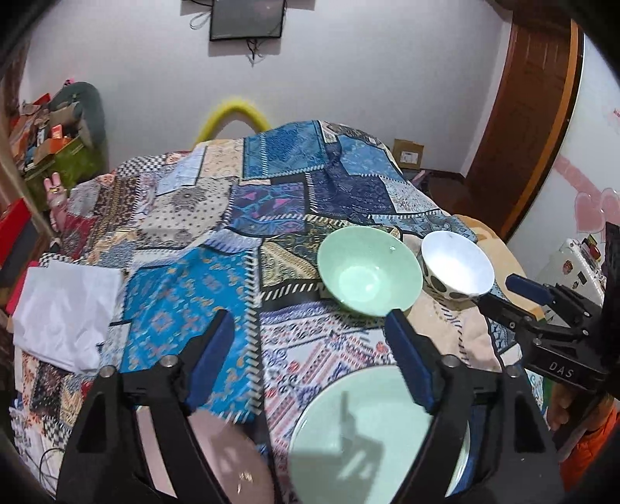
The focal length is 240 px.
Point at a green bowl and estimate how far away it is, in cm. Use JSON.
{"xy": [367, 268], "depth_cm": 35.8}
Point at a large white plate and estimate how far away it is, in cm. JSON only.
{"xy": [358, 438], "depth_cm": 18.3}
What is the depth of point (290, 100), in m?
1.28
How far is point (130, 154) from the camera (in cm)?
117.6
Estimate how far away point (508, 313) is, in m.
0.13
